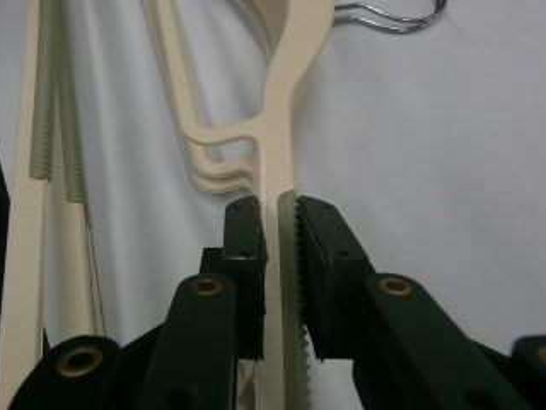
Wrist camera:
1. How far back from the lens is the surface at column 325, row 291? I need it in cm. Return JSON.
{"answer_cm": 7.0}
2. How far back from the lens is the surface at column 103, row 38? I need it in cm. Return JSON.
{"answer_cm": 18.8}
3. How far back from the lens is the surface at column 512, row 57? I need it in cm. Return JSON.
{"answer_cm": 19.2}
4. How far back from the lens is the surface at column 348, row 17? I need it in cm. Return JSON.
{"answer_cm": 19.8}
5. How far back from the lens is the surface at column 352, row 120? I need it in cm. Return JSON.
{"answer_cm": 17.4}
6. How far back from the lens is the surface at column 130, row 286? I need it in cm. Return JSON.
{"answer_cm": 14.0}
